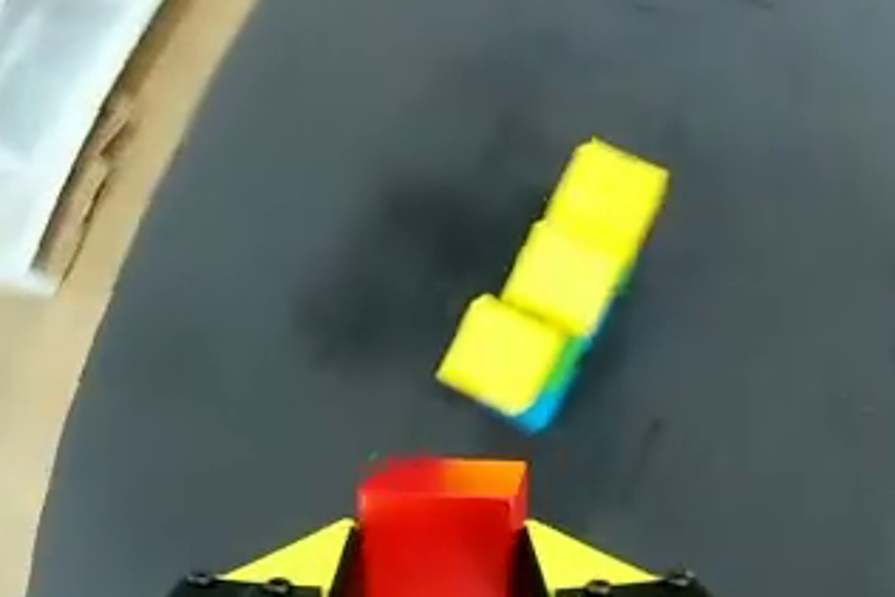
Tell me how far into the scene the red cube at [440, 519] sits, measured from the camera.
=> 4.3 inches.
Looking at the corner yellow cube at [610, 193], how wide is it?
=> 1.4 inches.
